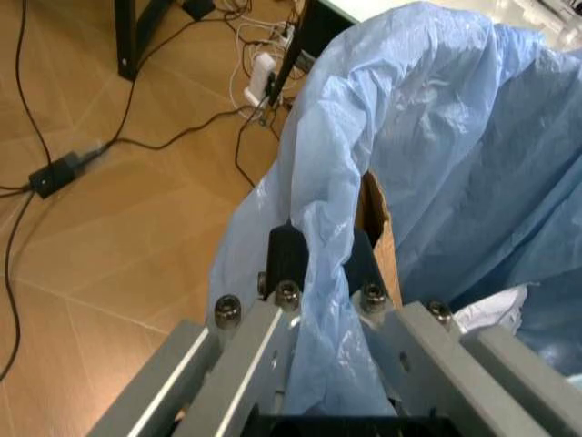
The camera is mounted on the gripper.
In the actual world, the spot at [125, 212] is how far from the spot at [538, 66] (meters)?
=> The distance is about 0.980 meters.
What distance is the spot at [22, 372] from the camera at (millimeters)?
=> About 658 millimeters from the camera.
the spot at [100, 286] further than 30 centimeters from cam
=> Yes.
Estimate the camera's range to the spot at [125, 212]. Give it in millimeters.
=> About 899 millimeters from the camera.
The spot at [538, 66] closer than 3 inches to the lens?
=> No.
